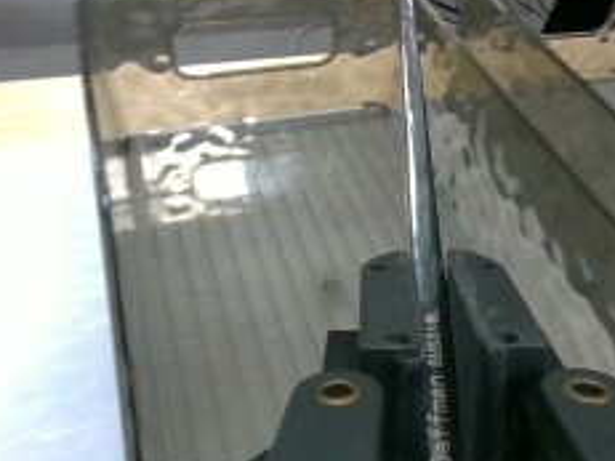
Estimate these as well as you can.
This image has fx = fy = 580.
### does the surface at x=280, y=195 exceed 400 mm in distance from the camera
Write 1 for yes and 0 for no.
0

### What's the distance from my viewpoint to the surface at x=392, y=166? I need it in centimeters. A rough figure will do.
roughly 31 cm

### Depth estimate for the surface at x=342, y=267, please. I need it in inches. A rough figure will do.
roughly 10 in

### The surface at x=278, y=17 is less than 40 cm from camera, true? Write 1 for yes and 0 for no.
1

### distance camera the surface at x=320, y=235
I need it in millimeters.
roughly 269 mm

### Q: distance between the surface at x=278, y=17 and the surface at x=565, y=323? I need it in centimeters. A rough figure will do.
roughly 20 cm

